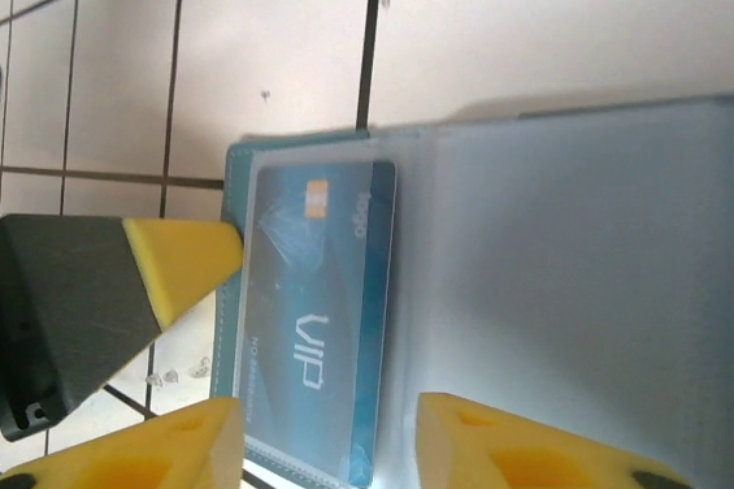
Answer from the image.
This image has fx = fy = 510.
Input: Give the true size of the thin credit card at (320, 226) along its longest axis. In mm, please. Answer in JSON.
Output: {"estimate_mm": 86}
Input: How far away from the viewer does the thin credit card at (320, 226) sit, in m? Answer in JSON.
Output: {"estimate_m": 0.148}
